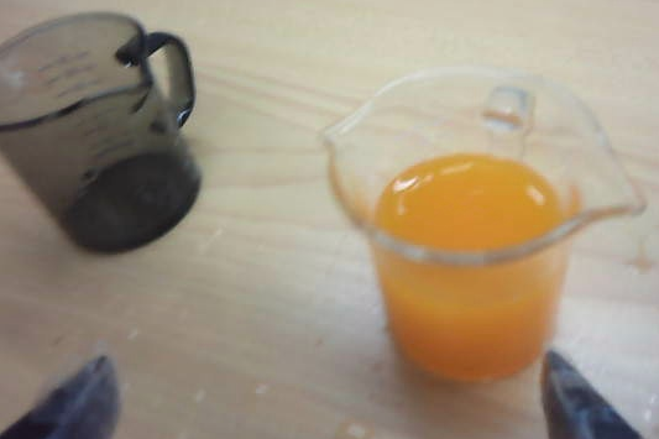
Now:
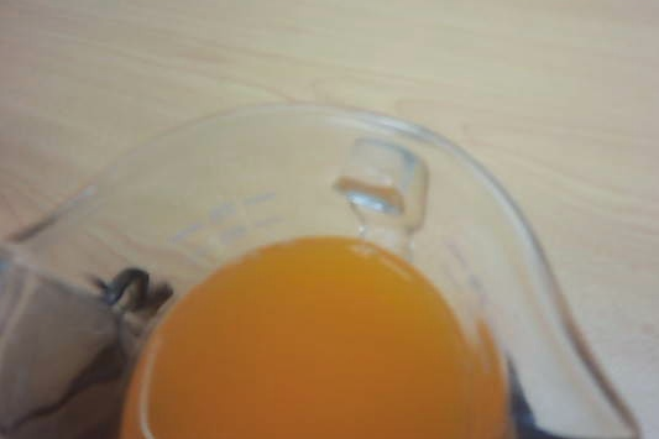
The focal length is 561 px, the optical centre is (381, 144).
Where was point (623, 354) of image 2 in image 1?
out of view
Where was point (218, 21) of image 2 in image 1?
out of view
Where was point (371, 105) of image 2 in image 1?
out of view
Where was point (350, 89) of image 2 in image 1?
out of view
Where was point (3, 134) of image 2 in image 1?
out of view
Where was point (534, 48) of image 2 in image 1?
out of view
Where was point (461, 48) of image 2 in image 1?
out of view
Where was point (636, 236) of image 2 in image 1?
out of view
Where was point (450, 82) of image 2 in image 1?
out of view
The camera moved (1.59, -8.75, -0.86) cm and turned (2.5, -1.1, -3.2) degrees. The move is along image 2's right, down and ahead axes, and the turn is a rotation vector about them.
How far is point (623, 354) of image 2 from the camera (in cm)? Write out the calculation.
Match in image 1: out of view, so can't triangulate
Depth ≈ 22.8 cm
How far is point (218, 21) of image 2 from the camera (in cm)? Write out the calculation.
Match in image 1: out of view, so can't triangulate
Depth ≈ 47.4 cm
